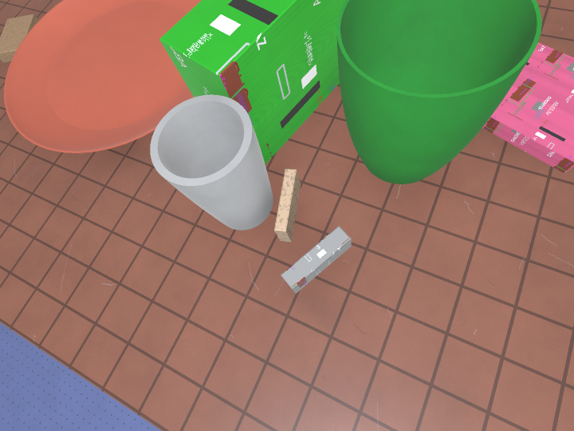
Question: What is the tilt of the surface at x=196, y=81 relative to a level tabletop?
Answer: 90°

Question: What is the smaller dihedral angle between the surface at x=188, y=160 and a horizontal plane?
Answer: 86°

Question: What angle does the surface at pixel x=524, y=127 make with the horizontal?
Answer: 8°

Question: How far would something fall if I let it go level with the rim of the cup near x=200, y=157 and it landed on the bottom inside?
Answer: 8.6 centimetres

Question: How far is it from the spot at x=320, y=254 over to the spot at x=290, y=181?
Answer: 5.9 centimetres

